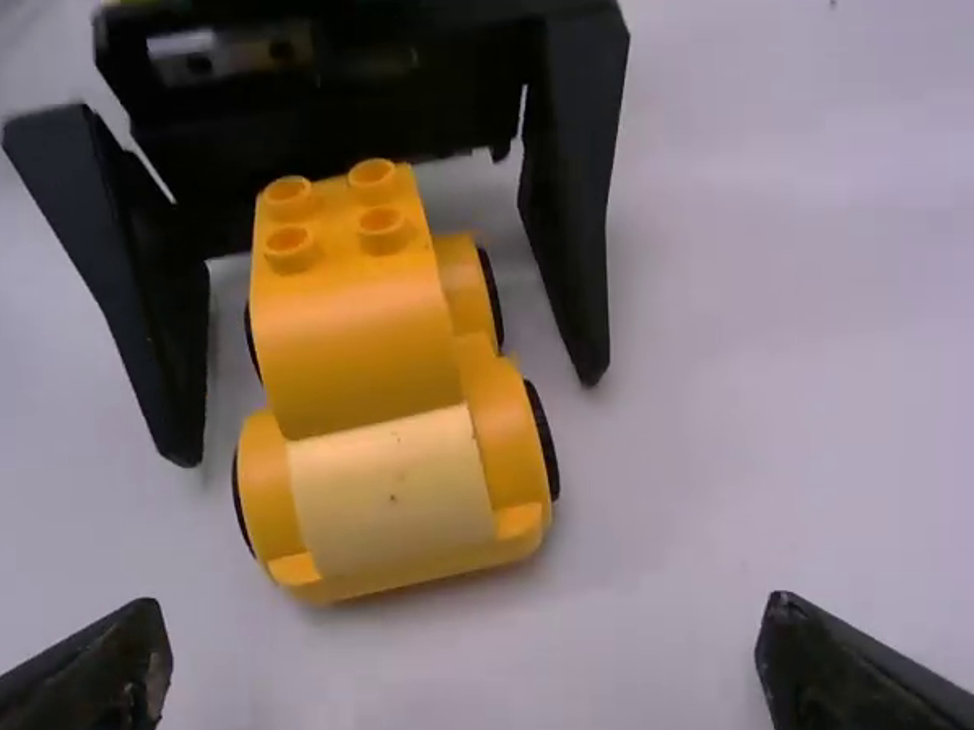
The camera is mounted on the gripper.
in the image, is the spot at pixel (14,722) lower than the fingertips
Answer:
yes
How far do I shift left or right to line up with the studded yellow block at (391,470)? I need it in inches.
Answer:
0.5 inches to the left
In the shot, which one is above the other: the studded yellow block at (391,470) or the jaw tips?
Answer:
the studded yellow block at (391,470)
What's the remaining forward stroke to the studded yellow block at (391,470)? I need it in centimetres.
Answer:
approx. 2.1 centimetres
